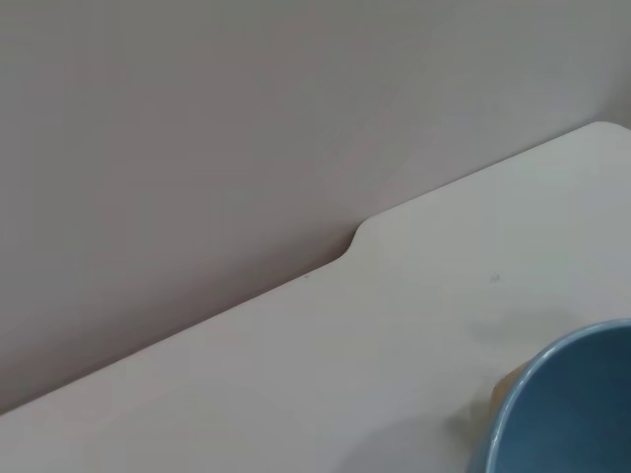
How far is it from the spot at pixel [117, 224] over to the wall near [315, 168]? A rough figure will do. Reply in plain English.
distance from the spot at pixel [117, 224] to the wall near [315, 168] is roughly 0.14 m
Between the spot at pixel [442, 250] and the spot at pixel [155, 273], which is further from where the shot was taken? Reply in plain English.
Of the spot at pixel [155, 273] and the spot at pixel [442, 250], the one farther from the camera is the spot at pixel [442, 250].
Let me know the depth of the wall near [315, 168]. A rough figure will do. Reply in plain English.
Along the camera's viewing axis, the wall near [315, 168] is 0.40 m out.
What is the distance between the camera and the spot at pixel [353, 375]? A rough figure will do. Reply in plain English.
Measured from the camera, the spot at pixel [353, 375] is 0.35 m away.
